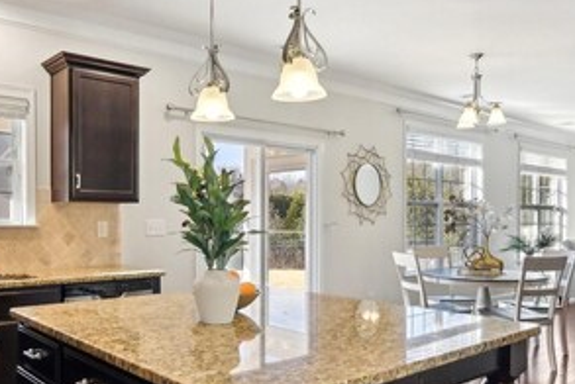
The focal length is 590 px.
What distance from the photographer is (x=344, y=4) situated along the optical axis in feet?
13.6

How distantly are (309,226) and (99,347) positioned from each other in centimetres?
436

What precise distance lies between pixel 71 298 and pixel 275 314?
5.37ft

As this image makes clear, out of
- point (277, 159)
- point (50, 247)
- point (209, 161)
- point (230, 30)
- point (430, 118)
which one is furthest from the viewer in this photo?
point (430, 118)

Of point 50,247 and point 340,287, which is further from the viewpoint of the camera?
point 340,287

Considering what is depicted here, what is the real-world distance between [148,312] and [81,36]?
2708 millimetres

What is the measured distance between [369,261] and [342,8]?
3.04 meters

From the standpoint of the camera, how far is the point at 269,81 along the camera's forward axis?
18.0ft

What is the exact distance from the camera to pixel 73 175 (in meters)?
3.69

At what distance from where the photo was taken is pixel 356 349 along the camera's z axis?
1618 mm

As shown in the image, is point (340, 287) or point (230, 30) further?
point (340, 287)

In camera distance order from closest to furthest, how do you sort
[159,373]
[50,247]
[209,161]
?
[159,373], [209,161], [50,247]

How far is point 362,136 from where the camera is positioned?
253 inches

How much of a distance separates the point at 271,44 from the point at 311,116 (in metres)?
1.04

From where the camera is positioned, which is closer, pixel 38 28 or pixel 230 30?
pixel 38 28

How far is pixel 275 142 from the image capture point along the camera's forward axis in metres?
5.53

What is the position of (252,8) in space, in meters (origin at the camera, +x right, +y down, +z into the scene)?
(-0.26, -1.27, 4.17)

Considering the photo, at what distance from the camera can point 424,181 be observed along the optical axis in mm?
7455

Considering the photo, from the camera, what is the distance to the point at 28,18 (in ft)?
12.6

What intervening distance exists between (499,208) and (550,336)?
13.1 ft

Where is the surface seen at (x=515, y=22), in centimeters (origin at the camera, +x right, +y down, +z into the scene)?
(165, -124, 462)

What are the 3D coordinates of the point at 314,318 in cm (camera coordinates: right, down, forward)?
(9, 46, 213)

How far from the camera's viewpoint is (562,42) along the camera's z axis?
5.17 metres
